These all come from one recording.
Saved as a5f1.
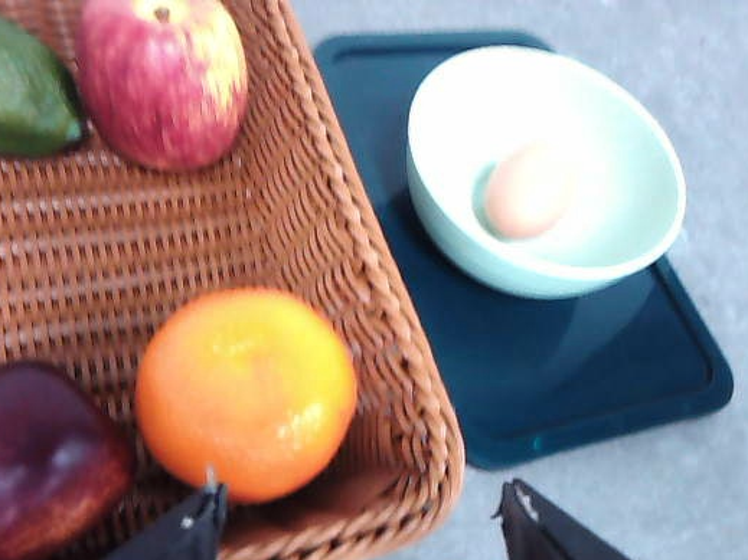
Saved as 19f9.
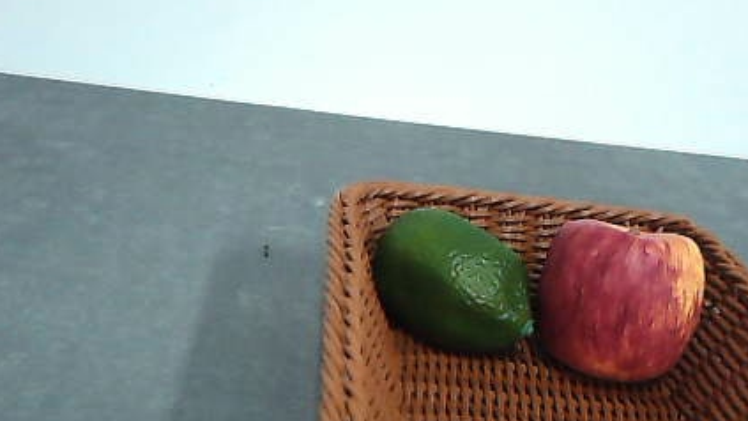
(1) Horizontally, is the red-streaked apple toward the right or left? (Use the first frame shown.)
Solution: left
